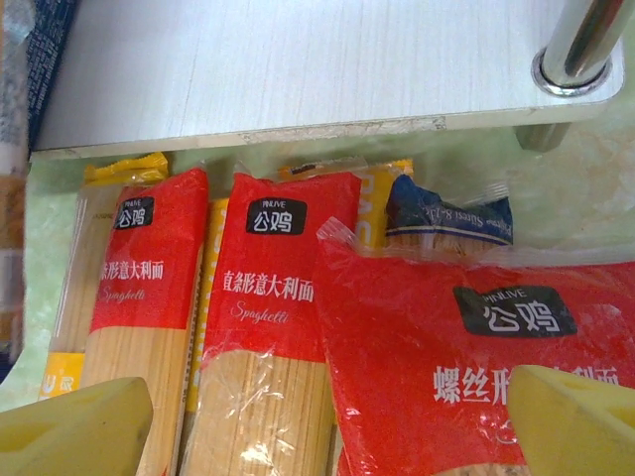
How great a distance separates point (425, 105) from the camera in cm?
19.4

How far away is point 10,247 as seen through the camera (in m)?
0.186

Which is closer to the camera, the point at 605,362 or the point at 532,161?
the point at 605,362

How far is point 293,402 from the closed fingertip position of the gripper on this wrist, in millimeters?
112

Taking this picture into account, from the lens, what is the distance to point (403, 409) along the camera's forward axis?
14.7 centimetres

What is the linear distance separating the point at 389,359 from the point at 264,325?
78mm

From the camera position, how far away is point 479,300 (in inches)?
6.38

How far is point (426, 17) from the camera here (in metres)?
0.206

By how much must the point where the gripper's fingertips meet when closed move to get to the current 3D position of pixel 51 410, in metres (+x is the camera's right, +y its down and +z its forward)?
(-0.054, -0.003, -0.019)

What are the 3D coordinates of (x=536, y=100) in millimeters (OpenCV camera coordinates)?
(100, -64, 178)

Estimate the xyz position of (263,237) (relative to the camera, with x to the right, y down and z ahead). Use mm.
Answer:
(-32, -1, 217)

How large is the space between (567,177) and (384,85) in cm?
12.1

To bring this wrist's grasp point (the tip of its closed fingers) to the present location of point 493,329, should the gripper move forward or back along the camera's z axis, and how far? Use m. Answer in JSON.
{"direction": "forward", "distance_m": 0.058}

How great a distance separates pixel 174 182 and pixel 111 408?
194mm

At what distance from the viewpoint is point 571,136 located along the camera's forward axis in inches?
9.03

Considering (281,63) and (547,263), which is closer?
(547,263)

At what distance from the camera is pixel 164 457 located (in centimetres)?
21.2

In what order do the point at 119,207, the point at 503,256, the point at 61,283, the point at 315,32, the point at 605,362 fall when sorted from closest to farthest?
1. the point at 605,362
2. the point at 503,256
3. the point at 315,32
4. the point at 119,207
5. the point at 61,283

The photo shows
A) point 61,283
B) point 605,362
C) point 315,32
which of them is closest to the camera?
point 605,362

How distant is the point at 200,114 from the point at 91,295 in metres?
0.156

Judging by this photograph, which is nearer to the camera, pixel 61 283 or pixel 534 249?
pixel 534 249

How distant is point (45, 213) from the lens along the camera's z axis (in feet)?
1.176

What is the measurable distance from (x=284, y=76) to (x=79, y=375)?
0.792 ft

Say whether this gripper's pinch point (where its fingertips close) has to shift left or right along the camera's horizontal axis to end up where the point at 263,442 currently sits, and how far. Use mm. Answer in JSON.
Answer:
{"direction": "left", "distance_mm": 30}

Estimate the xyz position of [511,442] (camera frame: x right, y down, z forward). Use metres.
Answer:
(0.071, 0.076, 0.142)

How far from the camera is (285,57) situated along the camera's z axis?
23.0 cm

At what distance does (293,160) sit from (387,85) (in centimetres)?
10.2
